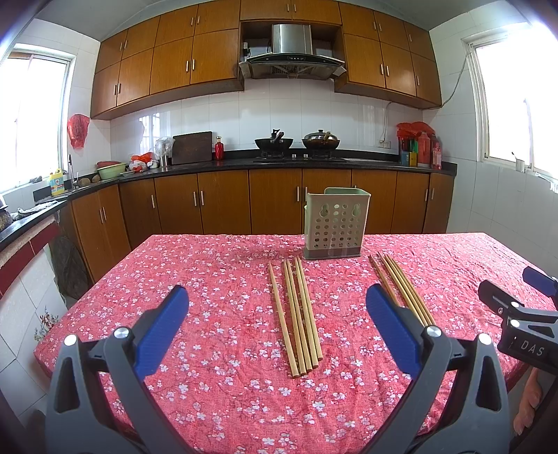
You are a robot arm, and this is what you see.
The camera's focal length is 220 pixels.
Input: Please verify whether the lens is less than 20 centimeters from the table at [209, 279].
Output: No
Input: Find the real distance, not the image one, between the surface at [249, 231] and the table at [209, 279].
Output: Roughly 121.6 centimeters
Input: What's the as-the-crow-flies distance from the counter at [195, 168] to the holder at [334, 224]?
Output: Roughly 130.0 centimeters
Input: Tell me how far it is between the surface at [326, 280] and the surface at [159, 168].
Output: Roughly 185.0 centimeters
Input: Tell me the distance from the camera to the counter at [195, 168].
Output: Roughly 142.4 centimeters
Input: Is the holder at [334, 224] out past 80 centimeters from the camera?
Output: No
